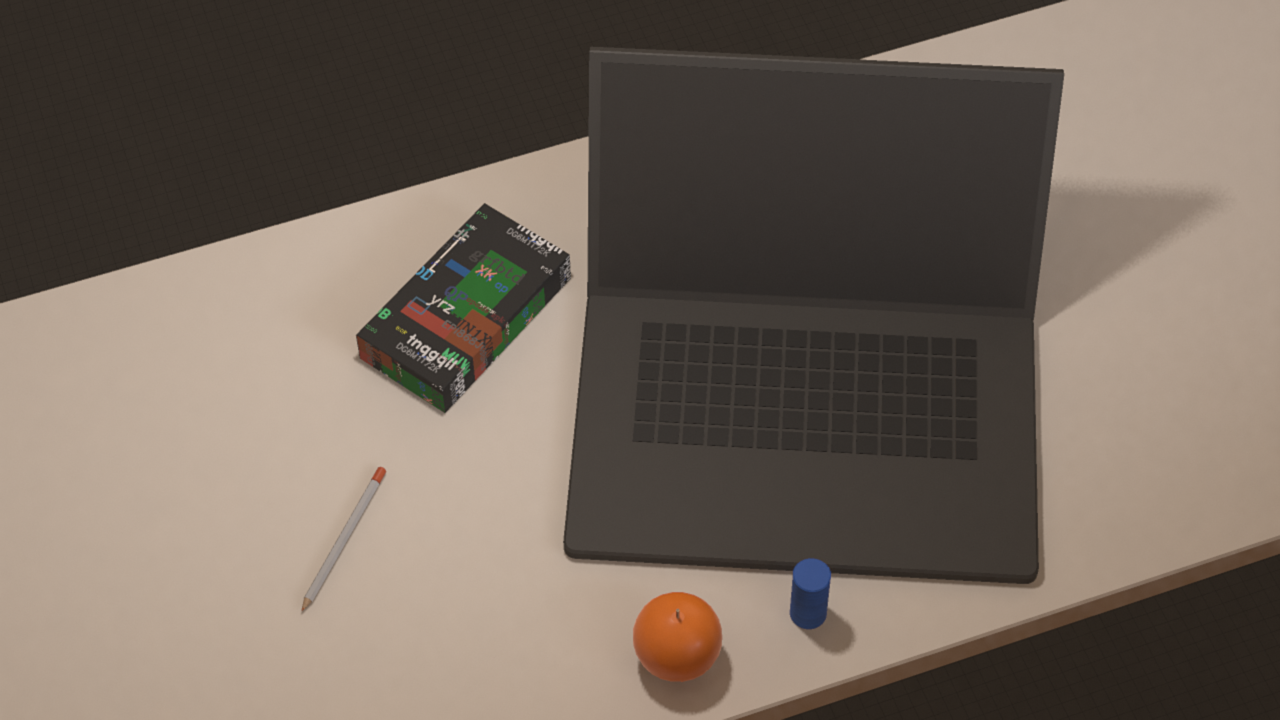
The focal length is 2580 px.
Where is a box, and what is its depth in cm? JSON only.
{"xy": [464, 307], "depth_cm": 202.0}
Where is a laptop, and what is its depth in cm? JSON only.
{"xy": [812, 314], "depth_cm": 204.1}
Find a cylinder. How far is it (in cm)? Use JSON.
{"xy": [810, 593], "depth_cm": 185.1}
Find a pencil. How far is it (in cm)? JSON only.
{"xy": [343, 537], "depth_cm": 193.6}
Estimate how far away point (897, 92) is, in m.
1.934
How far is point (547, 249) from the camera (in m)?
2.051
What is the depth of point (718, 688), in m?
1.871
